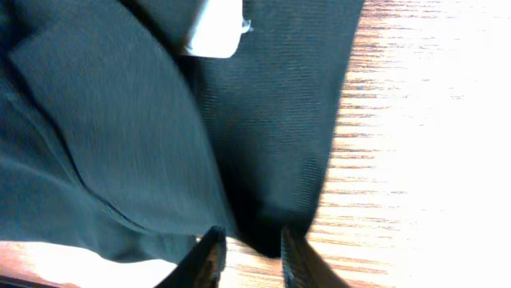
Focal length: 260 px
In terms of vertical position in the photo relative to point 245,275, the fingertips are further up.
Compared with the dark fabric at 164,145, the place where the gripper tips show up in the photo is lower.
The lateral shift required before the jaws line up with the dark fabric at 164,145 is 0.044 m to the left.
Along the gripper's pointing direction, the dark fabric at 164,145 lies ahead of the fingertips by 0.043 m.
